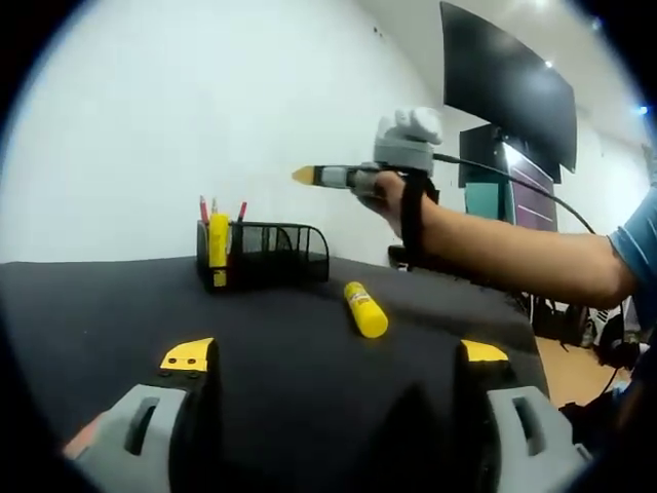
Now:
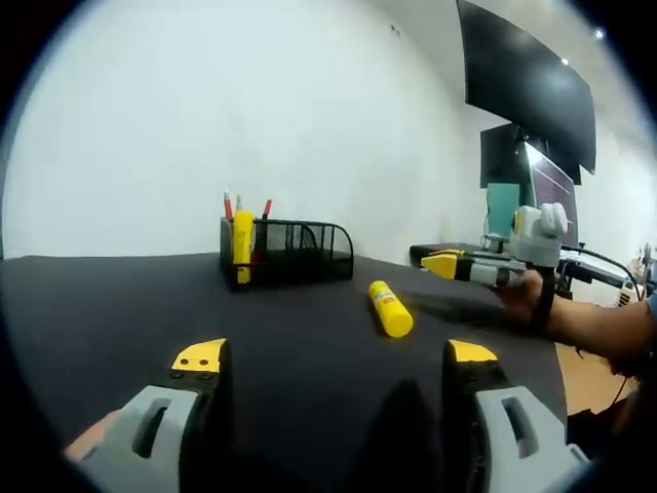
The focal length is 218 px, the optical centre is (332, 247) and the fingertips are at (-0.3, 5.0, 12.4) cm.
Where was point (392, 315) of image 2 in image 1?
[367, 316]
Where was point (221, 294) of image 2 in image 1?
[198, 297]
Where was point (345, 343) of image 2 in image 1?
[321, 344]
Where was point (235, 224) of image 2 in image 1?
[211, 227]
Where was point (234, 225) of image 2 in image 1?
[210, 228]
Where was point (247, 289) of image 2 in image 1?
[224, 292]
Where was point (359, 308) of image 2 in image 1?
[335, 309]
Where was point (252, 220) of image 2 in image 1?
[227, 223]
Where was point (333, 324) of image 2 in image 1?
[308, 325]
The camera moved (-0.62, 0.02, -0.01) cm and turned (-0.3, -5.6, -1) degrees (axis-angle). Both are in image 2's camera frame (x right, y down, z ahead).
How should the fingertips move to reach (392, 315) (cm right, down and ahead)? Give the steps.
In image 1: (367, 316)
Lens distortion: small
Without the rotation = (367, 316) rotated by (0.3, 5.6, 1) degrees = (388, 317)
Parallax in x = 388 - 392 = -4 px, too small to triangulate
Estimated depth ≈ 19.8 cm
Right of the camera ≈ 5.8 cm
Down from the camera ≈ 6.6 cm
From the fingertips = (right, down, depth) - fingertips = (5.8, 6.6, 19.8) - (-0.3, 5.0, 12.4) = (6.1, 1.6, 7.4) cm
Between the fingers? no
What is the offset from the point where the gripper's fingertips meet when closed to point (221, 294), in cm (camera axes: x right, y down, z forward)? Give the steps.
In image 1: (198, 297)
Lens distortion: too large to triangulate
Estimated depth ≈ 26.3 cm
Right of the camera ≈ -15.2 cm
Down from the camera ≈ 6.4 cm
From the fingertips = (right, down, depth) - fingertips = (-15.2, 6.4, 26.3) - (-0.3, 5.0, 12.4) = (-14.9, 1.4, 13.9) cm
Between the fingers? no
